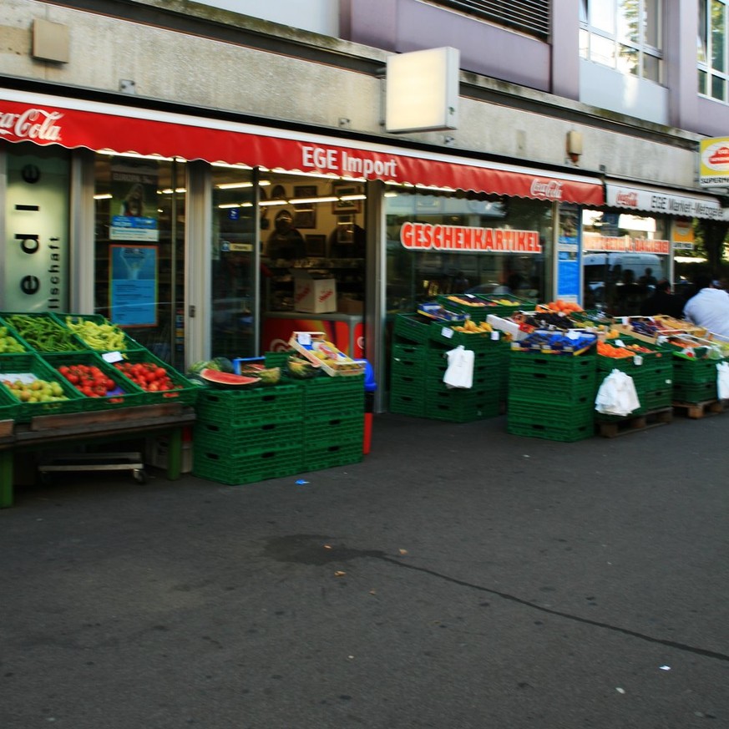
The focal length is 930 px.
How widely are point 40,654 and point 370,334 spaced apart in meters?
7.95

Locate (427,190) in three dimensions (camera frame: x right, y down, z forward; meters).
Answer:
(0.86, -2.35, 12.55)

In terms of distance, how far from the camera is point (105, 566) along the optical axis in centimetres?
564

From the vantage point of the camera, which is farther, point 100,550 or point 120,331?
point 120,331

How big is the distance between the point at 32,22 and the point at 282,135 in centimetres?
260

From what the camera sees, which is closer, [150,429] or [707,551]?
[707,551]

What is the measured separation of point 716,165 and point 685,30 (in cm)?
289

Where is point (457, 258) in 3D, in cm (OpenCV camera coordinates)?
(131, -150, 1314)

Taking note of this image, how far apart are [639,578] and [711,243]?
16.7 meters

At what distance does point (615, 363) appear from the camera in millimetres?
10336

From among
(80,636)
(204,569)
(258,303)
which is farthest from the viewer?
(258,303)

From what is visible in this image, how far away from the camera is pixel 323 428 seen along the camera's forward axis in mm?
8375

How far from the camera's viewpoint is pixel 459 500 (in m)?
7.50

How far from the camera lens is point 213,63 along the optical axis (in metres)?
9.52

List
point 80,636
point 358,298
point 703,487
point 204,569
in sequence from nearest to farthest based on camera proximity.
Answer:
point 80,636 → point 204,569 → point 703,487 → point 358,298

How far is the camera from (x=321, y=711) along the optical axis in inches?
152

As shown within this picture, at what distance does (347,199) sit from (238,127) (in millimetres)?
3489

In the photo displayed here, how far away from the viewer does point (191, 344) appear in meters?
9.92

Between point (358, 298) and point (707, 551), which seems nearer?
point (707, 551)

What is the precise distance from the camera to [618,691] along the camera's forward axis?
161 inches

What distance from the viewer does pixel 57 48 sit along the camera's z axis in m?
8.15

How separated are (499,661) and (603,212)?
13300 mm

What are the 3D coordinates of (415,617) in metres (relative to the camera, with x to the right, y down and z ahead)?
(0.27, 1.35, 4.95)
